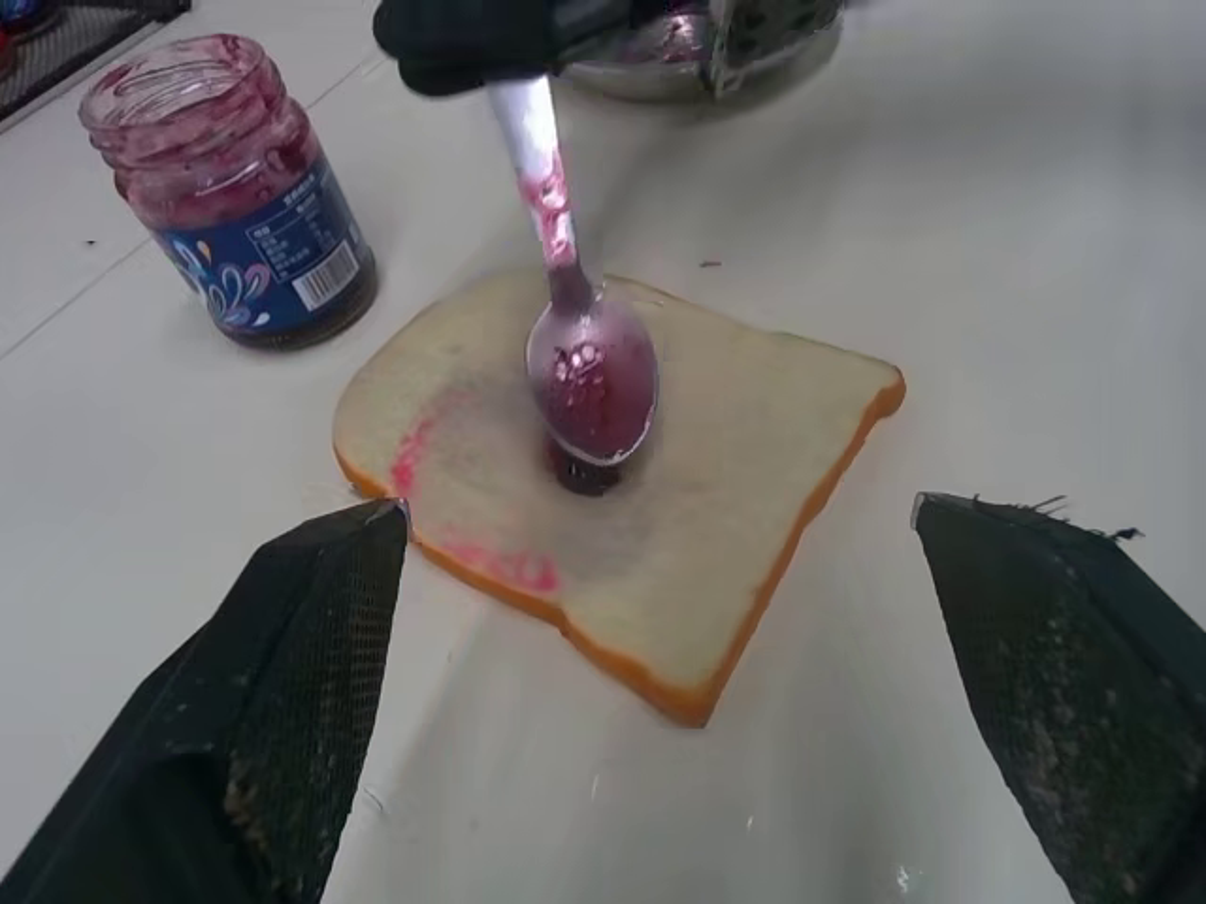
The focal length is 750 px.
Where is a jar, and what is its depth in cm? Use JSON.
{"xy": [215, 159], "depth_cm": 19.4}
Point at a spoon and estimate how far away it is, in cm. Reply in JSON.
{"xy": [592, 358], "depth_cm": 15.7}
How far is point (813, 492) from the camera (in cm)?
17.5
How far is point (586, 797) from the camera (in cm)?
15.0
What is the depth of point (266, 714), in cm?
6.2
